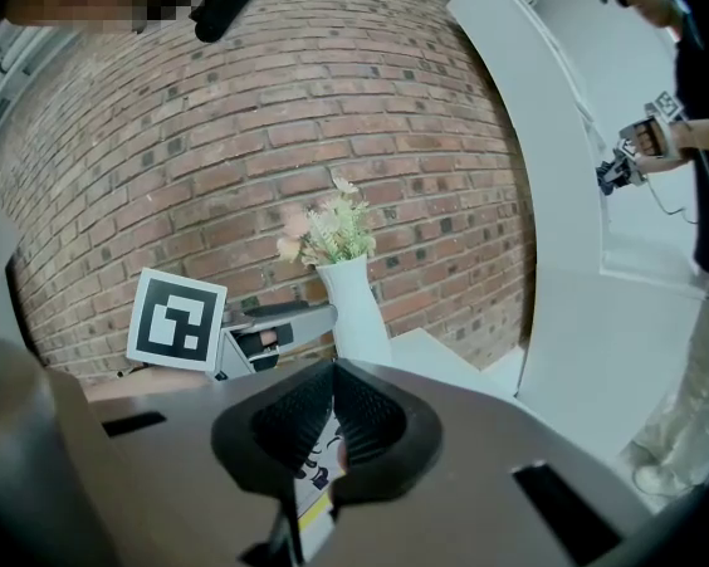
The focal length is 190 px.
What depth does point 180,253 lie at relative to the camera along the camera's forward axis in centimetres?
31.3

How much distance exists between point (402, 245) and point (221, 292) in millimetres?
416

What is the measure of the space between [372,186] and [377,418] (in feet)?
1.441

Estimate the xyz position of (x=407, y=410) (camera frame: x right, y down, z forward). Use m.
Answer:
(0.020, 0.046, 0.062)

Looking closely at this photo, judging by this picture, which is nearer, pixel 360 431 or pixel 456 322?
pixel 360 431

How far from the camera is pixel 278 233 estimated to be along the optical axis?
0.372m

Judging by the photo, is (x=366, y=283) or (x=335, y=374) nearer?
(x=335, y=374)

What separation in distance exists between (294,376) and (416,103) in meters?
0.660

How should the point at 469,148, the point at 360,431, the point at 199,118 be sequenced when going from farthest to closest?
the point at 469,148
the point at 199,118
the point at 360,431

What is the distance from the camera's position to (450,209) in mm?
482

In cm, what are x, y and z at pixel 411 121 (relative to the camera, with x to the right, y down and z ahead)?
(16.3, -42.9, 40.0)

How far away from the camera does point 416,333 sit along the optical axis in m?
0.455

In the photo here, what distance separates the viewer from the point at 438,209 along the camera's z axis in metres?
0.470

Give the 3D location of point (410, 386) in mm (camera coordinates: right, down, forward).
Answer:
(26, 47, 80)

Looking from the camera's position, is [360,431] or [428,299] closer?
[360,431]

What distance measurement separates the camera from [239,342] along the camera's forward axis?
143mm

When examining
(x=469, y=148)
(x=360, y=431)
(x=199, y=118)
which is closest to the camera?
(x=360, y=431)

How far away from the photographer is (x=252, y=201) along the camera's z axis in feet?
1.119

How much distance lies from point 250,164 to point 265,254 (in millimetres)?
201

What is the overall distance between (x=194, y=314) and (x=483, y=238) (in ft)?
2.296

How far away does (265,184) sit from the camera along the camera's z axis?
0.341 meters

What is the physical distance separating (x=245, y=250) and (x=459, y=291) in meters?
0.590

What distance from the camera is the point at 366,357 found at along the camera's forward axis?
289mm
